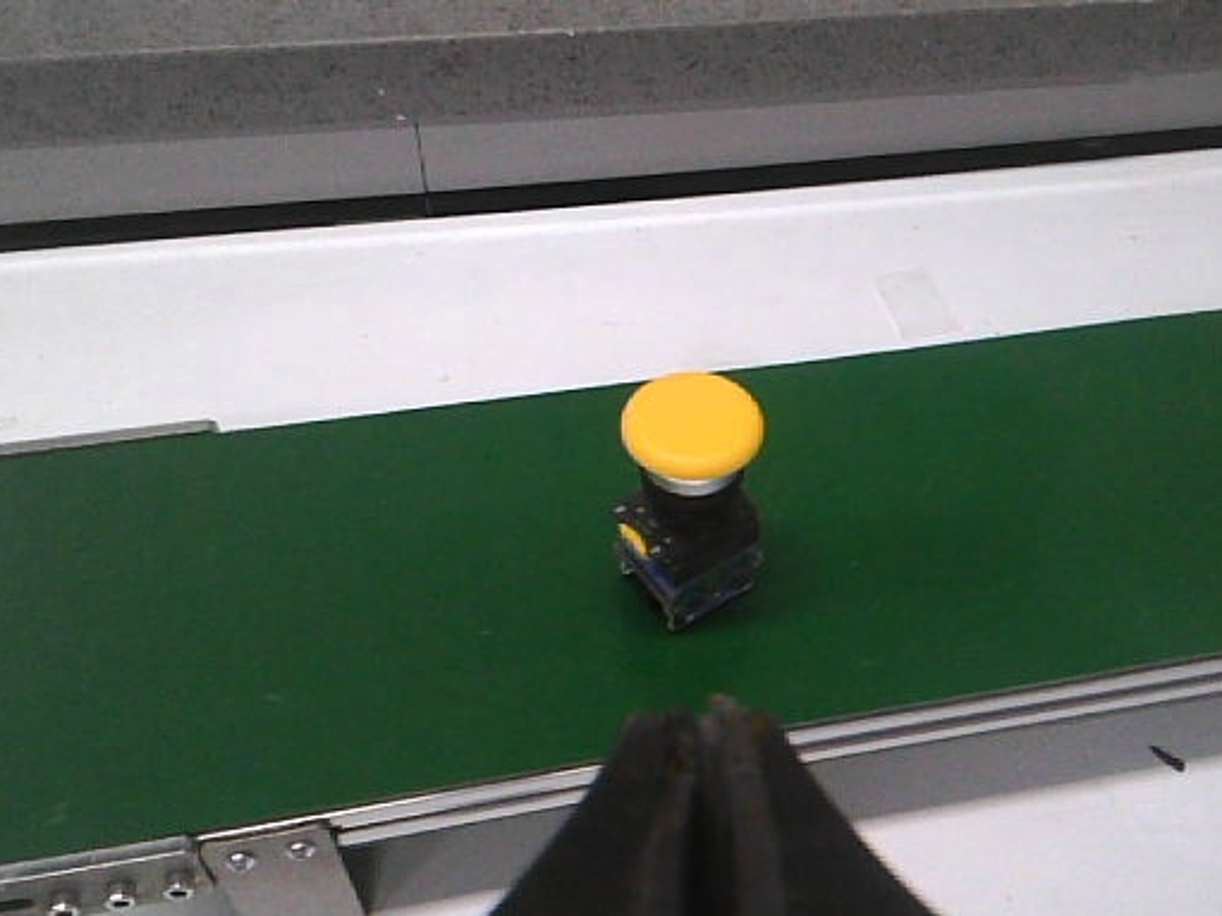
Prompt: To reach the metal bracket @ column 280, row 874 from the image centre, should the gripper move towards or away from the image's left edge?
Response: towards

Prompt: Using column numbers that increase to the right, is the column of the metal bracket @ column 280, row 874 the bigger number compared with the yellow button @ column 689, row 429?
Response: no

